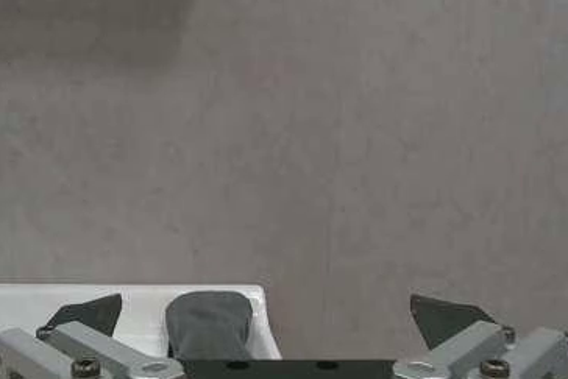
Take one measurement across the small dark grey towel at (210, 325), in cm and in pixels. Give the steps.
Real size ≈ 8.3 cm
Opposite edges: (167, 325), (248, 325)
Size in pixels = 248 - 167 = 81 px
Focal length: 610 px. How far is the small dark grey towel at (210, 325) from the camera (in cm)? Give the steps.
Distance = focal length × real size / size in pixels = 610 × 8.3 / 81 = 62.5 cm
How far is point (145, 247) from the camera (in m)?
0.68
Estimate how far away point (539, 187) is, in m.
0.74
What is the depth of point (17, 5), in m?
0.61
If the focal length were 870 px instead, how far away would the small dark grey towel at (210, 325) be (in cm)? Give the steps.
Distance = focal length × real size / size in pixels = 870 × 8.3 / 81 = 89.1 cm
